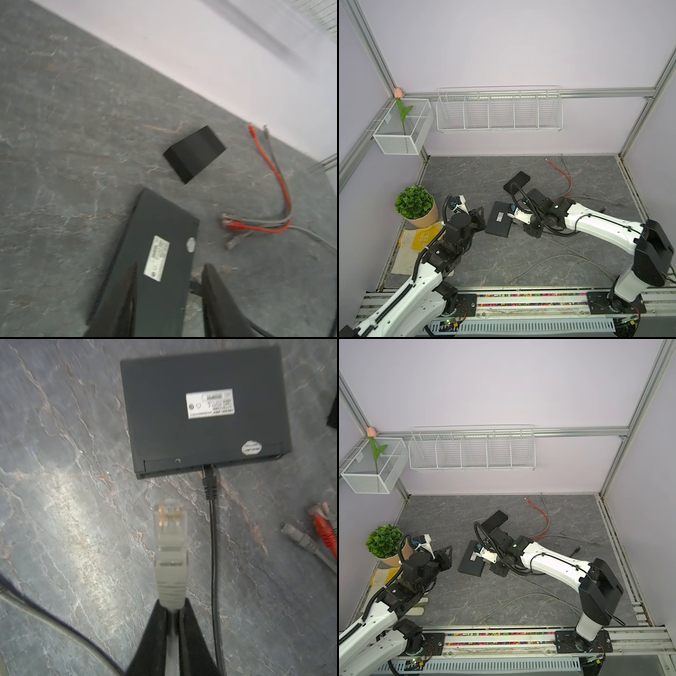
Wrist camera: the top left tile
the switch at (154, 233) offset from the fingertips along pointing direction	14 cm.
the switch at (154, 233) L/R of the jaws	Left.
